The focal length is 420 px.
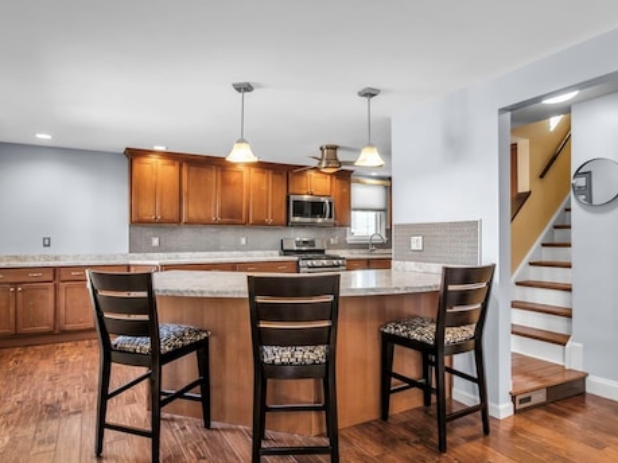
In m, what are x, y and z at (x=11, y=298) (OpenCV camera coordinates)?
(-3.15, 0.71, 4.33)

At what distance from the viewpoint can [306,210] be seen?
6240 mm

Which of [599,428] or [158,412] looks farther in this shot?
[599,428]

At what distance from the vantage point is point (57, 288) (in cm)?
455

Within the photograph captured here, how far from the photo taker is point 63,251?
4948mm

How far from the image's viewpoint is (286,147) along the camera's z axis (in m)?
5.00

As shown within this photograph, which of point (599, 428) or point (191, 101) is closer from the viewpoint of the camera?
point (599, 428)

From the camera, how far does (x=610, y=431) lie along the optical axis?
2.50 meters

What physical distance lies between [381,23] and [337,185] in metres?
4.46

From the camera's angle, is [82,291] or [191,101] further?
[82,291]

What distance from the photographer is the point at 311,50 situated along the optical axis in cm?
245

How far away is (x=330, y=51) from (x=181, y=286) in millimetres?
1586

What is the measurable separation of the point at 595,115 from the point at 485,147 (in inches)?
41.7

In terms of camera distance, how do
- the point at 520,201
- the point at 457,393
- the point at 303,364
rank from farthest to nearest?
the point at 520,201 → the point at 457,393 → the point at 303,364

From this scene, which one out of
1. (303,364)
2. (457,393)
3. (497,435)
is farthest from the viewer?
(457,393)

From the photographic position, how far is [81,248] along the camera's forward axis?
16.5ft

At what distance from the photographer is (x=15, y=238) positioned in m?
4.69

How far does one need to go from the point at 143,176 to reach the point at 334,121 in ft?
8.55

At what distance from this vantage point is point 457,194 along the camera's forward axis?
10.0 feet

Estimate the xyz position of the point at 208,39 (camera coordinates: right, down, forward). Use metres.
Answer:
(-0.55, -1.03, 2.30)

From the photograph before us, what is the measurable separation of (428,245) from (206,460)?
2.15 meters

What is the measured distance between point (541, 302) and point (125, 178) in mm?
4884

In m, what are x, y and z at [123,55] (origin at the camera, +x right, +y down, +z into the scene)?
(-1.09, -1.02, 2.48)
